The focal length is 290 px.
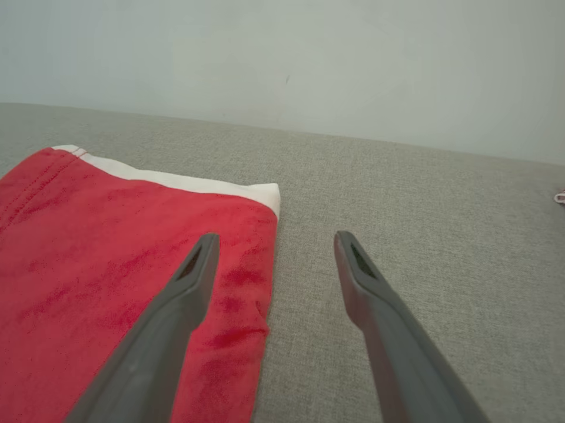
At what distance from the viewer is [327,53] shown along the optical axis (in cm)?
44.2

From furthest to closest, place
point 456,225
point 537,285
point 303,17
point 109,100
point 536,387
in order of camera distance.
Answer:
point 109,100 → point 303,17 → point 456,225 → point 537,285 → point 536,387

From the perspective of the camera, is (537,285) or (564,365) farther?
(537,285)

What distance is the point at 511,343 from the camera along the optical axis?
0.488 ft

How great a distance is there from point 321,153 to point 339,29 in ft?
0.748

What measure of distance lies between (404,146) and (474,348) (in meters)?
0.239

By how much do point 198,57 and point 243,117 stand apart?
0.382 ft

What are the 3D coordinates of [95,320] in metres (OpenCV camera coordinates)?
(-0.088, 0.051, 0.131)

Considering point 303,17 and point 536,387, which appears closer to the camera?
point 536,387

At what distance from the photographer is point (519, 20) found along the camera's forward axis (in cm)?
36.0

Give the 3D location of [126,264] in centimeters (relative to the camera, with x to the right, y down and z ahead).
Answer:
(-8.2, 2.8, 15.0)

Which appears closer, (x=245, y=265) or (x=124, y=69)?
(x=245, y=265)

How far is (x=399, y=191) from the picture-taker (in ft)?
0.825

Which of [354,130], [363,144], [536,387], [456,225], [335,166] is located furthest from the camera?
[354,130]

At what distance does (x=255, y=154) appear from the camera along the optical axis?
0.303m

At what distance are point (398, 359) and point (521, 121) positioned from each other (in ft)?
1.704

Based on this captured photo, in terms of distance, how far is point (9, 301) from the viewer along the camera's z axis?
132 mm

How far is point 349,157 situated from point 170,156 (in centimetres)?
18.2

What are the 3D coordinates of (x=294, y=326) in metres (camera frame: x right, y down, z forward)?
(0.007, 0.065, 0.158)

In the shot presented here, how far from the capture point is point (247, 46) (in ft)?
1.520

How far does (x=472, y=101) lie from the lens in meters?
0.429

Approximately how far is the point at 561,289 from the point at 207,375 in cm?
22.1

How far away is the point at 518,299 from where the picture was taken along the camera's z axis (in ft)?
0.555
